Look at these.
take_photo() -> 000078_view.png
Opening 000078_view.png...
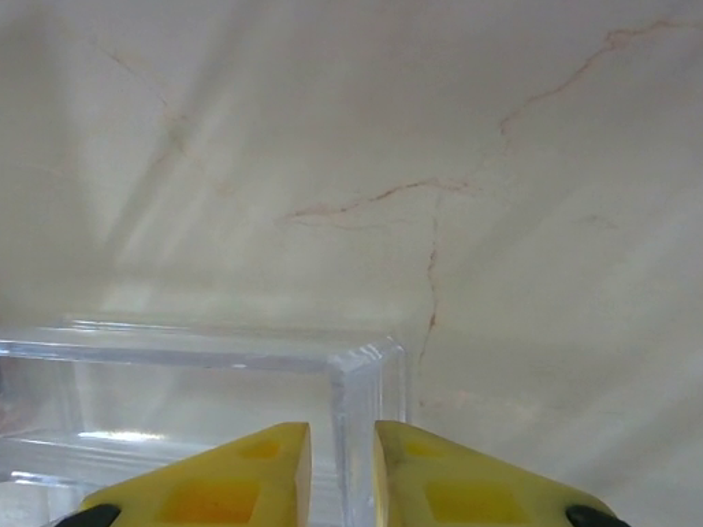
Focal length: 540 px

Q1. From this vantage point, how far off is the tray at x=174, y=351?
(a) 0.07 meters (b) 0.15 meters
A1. b

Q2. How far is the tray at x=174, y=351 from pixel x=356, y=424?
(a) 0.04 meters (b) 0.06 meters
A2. b

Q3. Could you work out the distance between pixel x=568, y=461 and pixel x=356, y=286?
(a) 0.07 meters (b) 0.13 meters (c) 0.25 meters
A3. a

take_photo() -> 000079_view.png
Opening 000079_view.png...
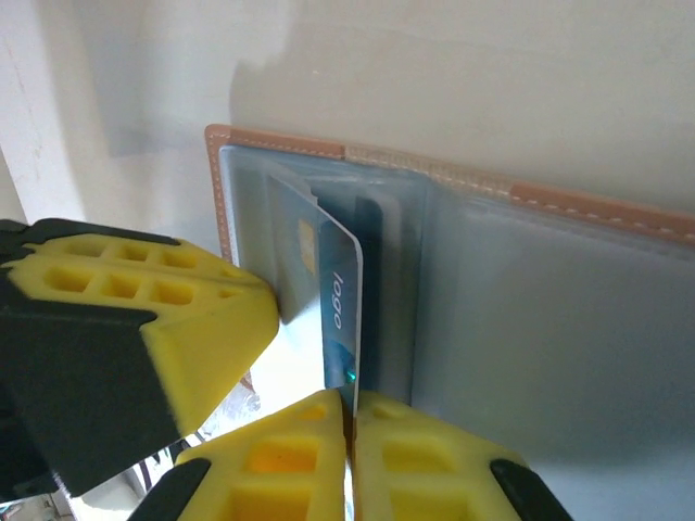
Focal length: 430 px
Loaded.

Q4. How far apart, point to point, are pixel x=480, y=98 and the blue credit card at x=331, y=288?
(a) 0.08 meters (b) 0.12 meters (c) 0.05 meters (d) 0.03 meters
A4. c

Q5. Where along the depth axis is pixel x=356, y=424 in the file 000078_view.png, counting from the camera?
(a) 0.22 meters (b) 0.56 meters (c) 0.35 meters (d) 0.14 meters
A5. d

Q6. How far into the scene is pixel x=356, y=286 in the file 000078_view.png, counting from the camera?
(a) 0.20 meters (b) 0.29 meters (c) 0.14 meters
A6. c

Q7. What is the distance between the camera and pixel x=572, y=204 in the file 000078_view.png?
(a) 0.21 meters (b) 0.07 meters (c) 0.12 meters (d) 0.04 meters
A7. c

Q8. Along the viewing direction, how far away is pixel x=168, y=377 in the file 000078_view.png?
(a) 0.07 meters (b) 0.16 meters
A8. b

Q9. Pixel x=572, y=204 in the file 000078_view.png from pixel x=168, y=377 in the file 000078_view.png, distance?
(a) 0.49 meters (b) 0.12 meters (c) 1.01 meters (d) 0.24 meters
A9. b

